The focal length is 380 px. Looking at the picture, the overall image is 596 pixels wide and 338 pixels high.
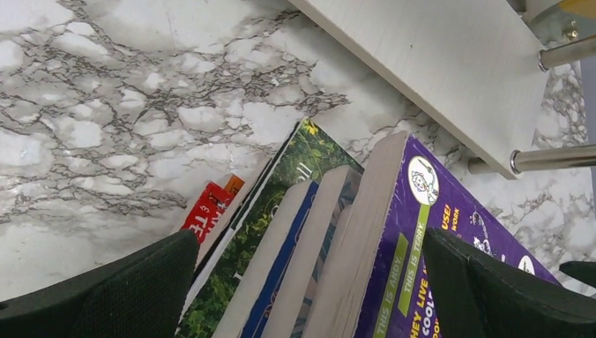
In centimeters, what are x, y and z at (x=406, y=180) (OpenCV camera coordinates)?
(4.7, 0.5, 16.2)

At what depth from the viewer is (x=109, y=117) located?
1.037ft

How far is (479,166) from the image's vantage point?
1.673 ft

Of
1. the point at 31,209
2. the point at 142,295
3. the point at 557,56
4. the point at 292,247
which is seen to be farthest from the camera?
the point at 557,56

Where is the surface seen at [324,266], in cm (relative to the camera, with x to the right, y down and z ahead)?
(1.2, 4.5, 17.5)

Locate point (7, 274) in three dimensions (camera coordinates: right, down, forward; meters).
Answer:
(-0.203, 0.075, 0.278)

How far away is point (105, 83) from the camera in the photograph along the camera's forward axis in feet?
1.039

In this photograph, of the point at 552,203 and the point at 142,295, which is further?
the point at 552,203

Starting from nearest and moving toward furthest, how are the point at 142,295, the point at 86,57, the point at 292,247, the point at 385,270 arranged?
the point at 142,295 < the point at 385,270 < the point at 292,247 < the point at 86,57

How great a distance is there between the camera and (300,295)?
17.6cm

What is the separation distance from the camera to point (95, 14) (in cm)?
31.7

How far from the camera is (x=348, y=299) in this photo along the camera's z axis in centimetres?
13.9

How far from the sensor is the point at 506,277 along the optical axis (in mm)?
88

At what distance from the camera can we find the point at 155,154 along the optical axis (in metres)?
0.330

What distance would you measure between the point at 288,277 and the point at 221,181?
0.180 meters

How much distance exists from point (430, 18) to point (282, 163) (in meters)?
0.274

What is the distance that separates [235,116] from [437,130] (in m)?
0.272

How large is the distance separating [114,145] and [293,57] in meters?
0.189

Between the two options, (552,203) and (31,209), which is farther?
(552,203)

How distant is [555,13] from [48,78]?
0.587 metres

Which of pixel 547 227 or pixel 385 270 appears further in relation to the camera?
pixel 547 227

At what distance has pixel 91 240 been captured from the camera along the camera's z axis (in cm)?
30.3

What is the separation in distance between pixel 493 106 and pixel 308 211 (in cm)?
34.3
